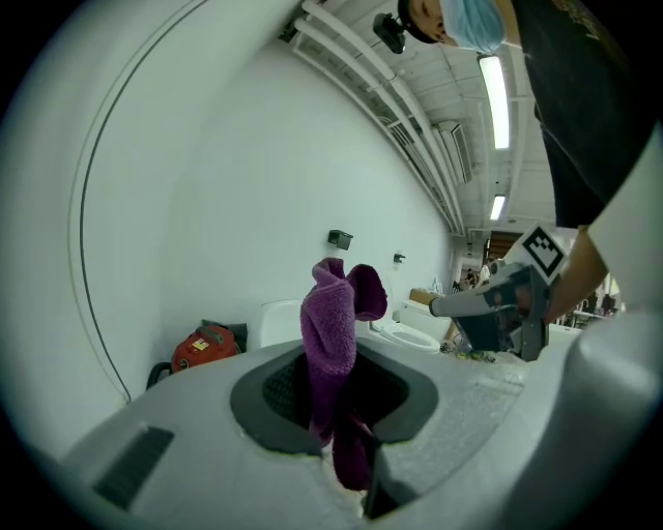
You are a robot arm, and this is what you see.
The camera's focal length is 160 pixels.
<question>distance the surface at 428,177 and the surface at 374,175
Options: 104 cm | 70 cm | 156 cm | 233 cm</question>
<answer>156 cm</answer>
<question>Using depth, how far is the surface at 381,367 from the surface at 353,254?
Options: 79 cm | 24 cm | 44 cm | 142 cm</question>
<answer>142 cm</answer>
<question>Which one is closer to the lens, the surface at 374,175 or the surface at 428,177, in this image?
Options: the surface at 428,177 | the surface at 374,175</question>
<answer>the surface at 374,175</answer>
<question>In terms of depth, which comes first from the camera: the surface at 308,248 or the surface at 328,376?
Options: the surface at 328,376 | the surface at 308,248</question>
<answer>the surface at 328,376</answer>
